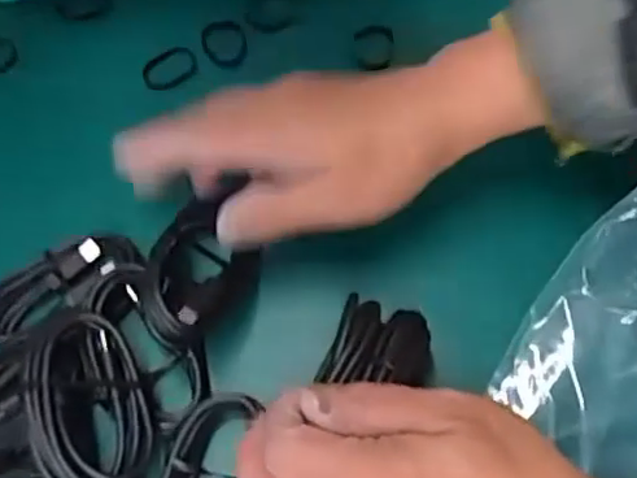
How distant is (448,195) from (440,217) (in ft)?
0.038

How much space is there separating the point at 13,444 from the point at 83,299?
2.58 inches

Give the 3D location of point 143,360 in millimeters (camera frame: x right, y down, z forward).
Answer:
(-76, 53, 326)

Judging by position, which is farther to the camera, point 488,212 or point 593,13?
point 488,212

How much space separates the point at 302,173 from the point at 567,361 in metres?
0.134

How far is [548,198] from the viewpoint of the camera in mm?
352

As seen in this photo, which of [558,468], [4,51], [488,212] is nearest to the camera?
[558,468]

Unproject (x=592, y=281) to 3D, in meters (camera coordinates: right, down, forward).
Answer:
(0.113, 0.017, 0.308)

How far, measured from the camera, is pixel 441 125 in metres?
0.297

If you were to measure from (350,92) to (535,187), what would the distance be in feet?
0.354

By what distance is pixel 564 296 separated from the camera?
31.4cm

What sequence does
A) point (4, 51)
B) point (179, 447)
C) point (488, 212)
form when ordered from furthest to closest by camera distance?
1. point (4, 51)
2. point (488, 212)
3. point (179, 447)

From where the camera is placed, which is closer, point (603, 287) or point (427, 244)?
point (603, 287)

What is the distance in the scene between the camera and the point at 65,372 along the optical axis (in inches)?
12.07

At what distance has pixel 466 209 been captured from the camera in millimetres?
363

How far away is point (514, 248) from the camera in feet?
1.186

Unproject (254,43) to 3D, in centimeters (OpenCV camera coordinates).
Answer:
(-3.4, -10.5, 40.4)

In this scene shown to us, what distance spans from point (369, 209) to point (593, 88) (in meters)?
0.097

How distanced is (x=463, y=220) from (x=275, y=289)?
98 millimetres

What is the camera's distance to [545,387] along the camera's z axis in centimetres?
30.6

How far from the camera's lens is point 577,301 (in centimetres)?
31.3

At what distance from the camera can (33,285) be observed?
13.30 inches

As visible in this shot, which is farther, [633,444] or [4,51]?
[4,51]
